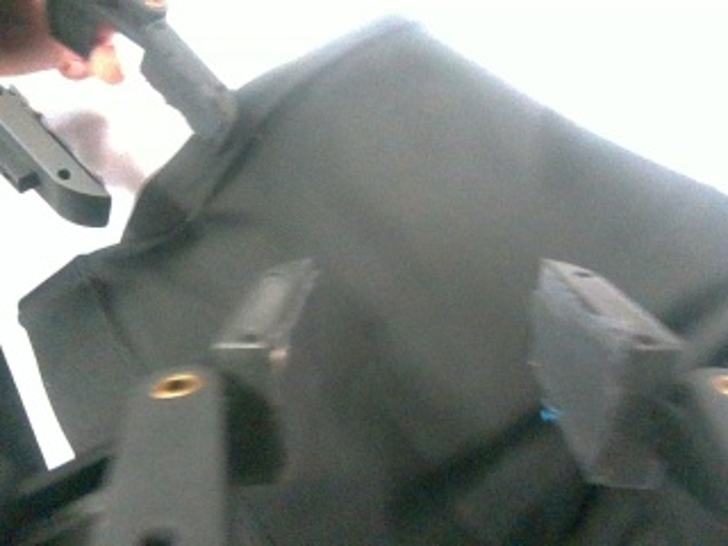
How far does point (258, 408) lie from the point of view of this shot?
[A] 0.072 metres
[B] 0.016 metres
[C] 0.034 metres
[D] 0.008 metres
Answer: [A]
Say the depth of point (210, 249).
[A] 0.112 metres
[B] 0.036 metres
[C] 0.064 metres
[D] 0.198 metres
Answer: [D]
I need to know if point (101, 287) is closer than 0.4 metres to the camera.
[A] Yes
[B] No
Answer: [A]
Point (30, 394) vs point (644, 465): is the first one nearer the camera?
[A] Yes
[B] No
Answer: [B]
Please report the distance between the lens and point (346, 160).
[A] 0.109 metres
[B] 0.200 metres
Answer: [B]
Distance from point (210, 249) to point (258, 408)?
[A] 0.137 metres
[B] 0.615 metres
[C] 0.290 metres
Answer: [A]
